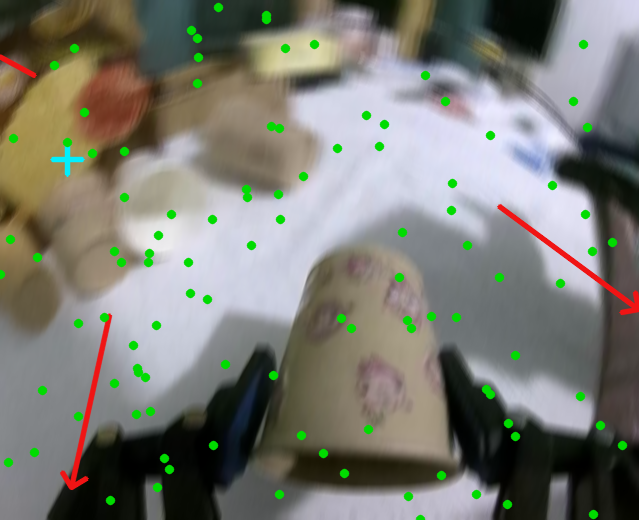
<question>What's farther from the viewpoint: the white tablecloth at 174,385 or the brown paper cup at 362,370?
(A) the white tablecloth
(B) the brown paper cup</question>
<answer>A</answer>
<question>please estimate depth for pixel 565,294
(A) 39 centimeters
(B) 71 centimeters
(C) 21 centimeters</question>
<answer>C</answer>
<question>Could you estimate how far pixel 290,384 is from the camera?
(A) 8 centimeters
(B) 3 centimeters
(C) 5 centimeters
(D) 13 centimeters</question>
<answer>A</answer>
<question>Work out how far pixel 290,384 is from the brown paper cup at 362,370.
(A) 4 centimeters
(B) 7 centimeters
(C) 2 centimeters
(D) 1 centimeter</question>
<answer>C</answer>
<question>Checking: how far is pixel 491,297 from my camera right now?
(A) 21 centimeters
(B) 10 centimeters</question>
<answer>A</answer>
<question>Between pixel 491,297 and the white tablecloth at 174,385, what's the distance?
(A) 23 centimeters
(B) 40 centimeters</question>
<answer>A</answer>
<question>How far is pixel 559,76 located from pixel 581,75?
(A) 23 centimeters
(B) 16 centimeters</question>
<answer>B</answer>
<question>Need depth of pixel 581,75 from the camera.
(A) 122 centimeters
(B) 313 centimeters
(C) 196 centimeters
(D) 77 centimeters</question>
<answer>A</answer>
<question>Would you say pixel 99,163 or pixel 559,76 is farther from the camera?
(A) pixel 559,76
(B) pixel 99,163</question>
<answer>A</answer>
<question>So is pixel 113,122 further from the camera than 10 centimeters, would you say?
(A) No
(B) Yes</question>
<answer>B</answer>
